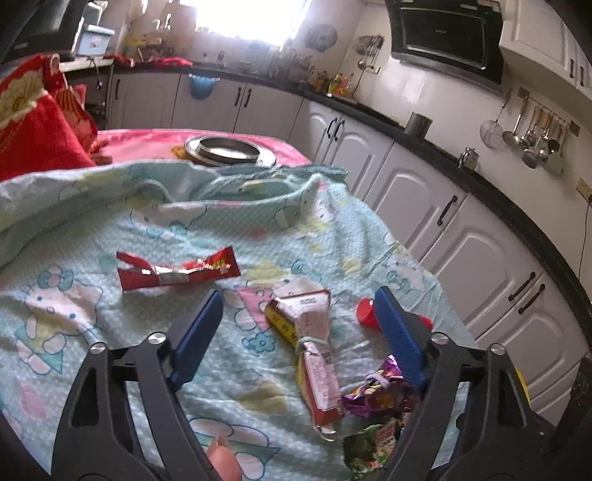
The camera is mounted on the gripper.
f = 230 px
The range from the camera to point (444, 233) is 714 mm.
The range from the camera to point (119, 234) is 190 mm.
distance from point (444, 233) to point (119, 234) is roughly 902 mm
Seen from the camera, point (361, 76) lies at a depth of 1593 mm.
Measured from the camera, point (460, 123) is 997 mm away.
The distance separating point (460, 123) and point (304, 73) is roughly 1361 mm.
